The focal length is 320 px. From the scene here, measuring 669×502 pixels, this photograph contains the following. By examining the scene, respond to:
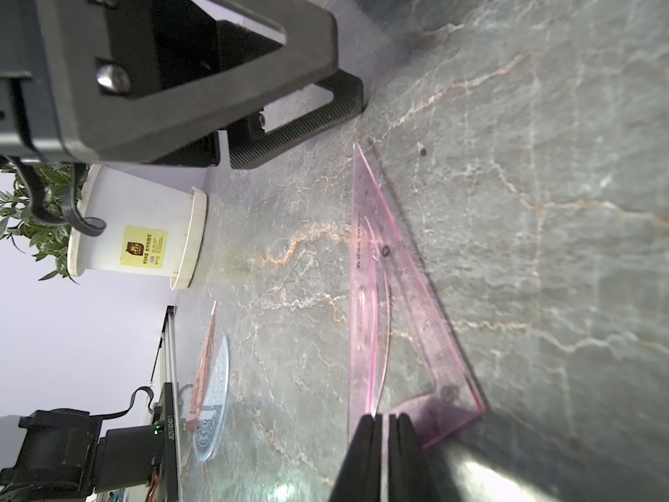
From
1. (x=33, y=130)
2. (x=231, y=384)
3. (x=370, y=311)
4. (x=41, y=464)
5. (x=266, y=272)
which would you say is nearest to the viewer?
(x=33, y=130)

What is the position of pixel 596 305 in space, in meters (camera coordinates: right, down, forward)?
(0.057, 0.011, 0.061)

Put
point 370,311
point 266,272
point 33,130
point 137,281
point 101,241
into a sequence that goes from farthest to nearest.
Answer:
point 137,281
point 101,241
point 266,272
point 370,311
point 33,130

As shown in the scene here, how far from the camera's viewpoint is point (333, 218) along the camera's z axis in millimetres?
169

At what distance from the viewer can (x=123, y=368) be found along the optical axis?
2.463 feet

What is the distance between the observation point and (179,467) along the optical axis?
0.38 meters

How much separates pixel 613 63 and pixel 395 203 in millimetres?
76

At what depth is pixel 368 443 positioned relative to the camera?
82mm

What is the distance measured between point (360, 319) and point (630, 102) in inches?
4.20

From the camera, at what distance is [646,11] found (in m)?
0.06

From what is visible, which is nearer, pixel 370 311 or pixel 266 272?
pixel 370 311

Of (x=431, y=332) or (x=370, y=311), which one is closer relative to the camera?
(x=431, y=332)

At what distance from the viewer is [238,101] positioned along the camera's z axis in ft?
0.34

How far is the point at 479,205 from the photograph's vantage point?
0.300ft

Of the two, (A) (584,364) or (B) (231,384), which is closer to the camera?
(A) (584,364)

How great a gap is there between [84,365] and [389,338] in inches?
32.19

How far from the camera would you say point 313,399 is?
0.15 meters

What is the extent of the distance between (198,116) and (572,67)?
0.11 m

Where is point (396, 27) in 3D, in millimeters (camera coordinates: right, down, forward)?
(30, -99, 148)

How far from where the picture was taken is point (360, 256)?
141 millimetres

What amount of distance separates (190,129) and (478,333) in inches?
4.15

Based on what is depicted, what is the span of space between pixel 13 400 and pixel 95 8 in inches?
34.79

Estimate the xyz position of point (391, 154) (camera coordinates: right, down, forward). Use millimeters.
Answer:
(25, -39, 134)
